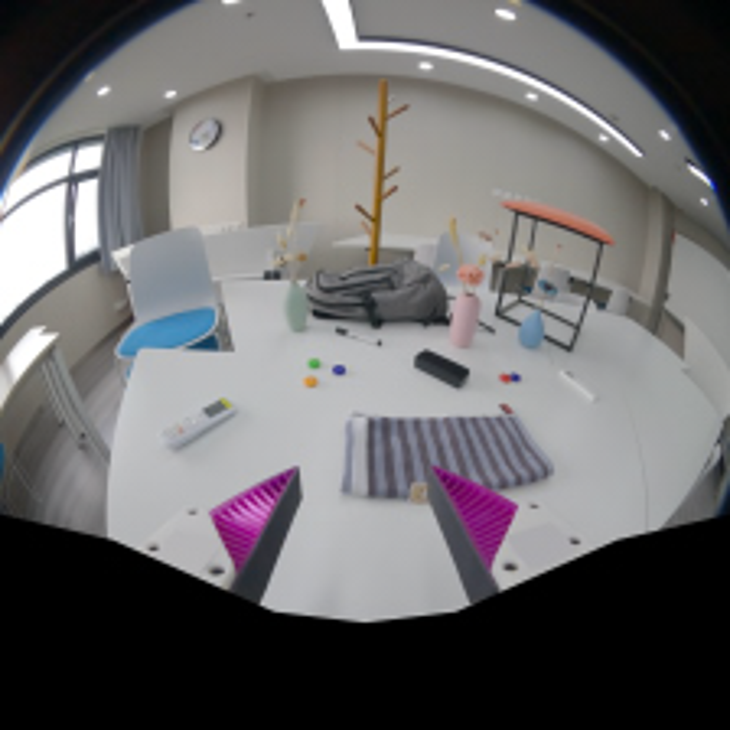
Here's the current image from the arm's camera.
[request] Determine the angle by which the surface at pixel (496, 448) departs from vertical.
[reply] 87°
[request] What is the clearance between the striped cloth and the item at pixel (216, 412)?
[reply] 215 mm
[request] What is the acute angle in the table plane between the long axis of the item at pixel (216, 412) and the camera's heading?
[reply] 33°
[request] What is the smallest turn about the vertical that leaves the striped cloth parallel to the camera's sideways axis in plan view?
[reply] 1°
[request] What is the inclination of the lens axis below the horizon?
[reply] 33°
